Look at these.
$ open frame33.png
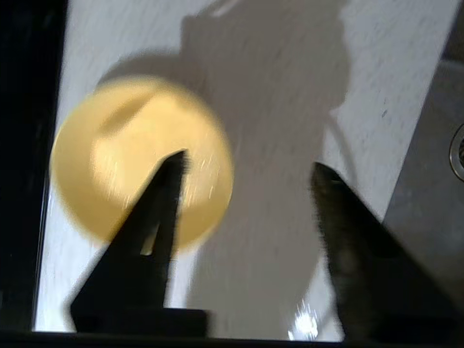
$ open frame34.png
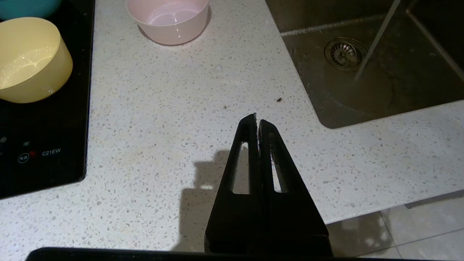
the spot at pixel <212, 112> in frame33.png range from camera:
262mm
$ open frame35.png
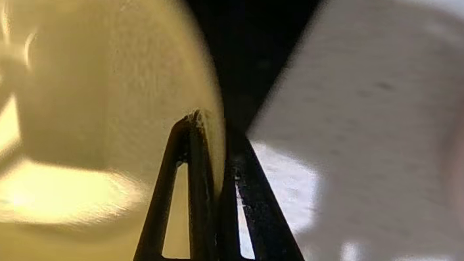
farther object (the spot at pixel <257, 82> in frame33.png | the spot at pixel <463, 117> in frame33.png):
the spot at pixel <463, 117> in frame33.png
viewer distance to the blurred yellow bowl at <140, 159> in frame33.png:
260mm
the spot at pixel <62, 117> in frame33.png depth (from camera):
254mm
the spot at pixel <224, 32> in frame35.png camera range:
170mm
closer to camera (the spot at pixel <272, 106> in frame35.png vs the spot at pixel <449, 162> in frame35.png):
the spot at pixel <272, 106> in frame35.png
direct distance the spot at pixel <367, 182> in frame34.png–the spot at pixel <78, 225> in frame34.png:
331mm
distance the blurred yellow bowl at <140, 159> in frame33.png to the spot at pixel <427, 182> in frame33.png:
485mm
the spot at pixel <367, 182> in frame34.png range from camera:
267mm
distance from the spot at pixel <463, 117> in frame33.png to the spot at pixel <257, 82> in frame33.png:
423mm
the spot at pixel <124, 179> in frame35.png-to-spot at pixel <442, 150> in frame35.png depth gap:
53mm
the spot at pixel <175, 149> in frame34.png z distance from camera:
298mm
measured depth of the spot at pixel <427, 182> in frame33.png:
532mm
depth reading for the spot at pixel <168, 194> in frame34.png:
273mm
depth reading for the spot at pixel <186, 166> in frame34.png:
287mm
